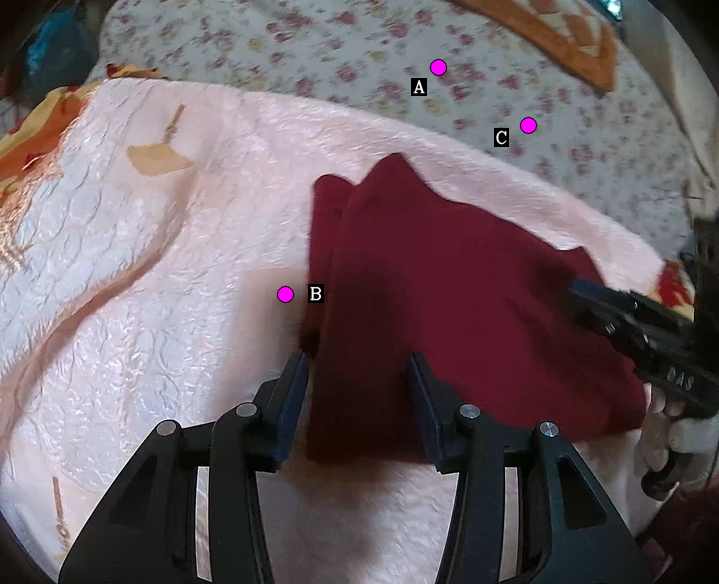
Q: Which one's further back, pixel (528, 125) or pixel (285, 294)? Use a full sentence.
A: In terms of distance to the camera, between pixel (528, 125) and pixel (285, 294) the larger belongs to pixel (528, 125).
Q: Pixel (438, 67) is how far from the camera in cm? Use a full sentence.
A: Pixel (438, 67) has a depth from the camera of 26.8 cm.
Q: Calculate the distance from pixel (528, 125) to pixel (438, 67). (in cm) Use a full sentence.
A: The segment joining pixel (528, 125) and pixel (438, 67) has a length of 15.8 cm.
